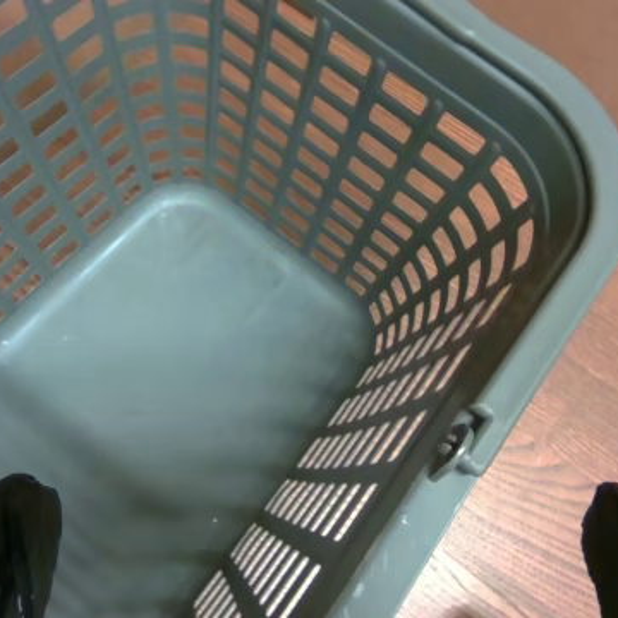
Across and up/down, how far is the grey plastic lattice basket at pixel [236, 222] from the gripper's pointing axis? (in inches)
Left 2.7 in, down 2.8 in.
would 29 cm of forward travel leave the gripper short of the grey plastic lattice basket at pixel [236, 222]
Yes.
